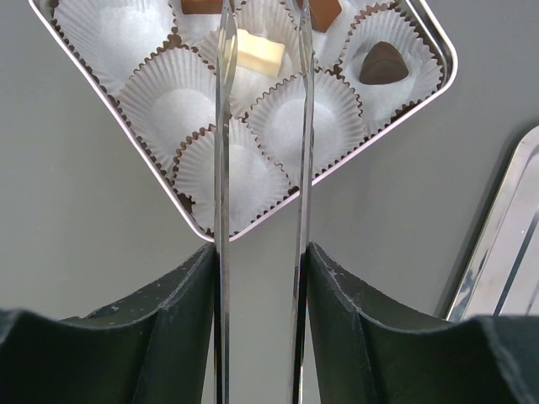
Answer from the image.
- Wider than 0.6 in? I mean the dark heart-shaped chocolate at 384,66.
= yes
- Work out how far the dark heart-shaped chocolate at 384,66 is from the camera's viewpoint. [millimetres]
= 213
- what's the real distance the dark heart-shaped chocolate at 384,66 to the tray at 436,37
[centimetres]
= 3.4
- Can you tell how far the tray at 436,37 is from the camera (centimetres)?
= 18.8
